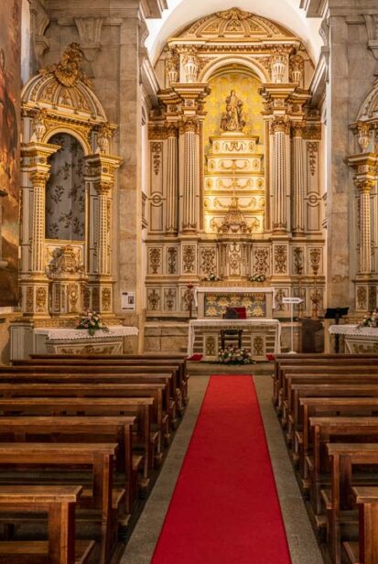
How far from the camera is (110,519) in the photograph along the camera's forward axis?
4.30 meters

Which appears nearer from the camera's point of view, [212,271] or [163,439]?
[163,439]

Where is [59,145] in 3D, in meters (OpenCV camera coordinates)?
(-2.37, -2.51, 13.87)

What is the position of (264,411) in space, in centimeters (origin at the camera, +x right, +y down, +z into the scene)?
(92, 155, 927)

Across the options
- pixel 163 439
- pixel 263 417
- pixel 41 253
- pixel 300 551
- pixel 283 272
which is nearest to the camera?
pixel 300 551

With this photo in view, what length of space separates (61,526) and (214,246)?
1519cm

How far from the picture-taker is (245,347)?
49.0 ft

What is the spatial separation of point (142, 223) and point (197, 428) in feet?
26.0

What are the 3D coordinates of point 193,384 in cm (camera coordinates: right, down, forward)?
(8, 158, 1201)

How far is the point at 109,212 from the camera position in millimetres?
13780

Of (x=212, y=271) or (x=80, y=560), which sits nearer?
(x=80, y=560)

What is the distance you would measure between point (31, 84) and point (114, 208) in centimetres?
266

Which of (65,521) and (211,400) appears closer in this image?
(65,521)

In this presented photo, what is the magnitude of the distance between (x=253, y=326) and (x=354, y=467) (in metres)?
9.53

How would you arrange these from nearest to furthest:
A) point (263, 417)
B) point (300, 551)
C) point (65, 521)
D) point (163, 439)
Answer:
point (65, 521), point (300, 551), point (163, 439), point (263, 417)

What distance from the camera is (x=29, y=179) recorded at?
12.8 m

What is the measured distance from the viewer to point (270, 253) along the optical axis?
18.2 metres

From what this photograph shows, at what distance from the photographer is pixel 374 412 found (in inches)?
231

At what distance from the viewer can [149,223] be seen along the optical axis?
752 inches

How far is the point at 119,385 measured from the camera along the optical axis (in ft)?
22.1

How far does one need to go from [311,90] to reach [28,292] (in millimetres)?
9504

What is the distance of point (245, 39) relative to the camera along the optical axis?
747 inches

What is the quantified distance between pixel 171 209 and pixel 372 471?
14128 millimetres
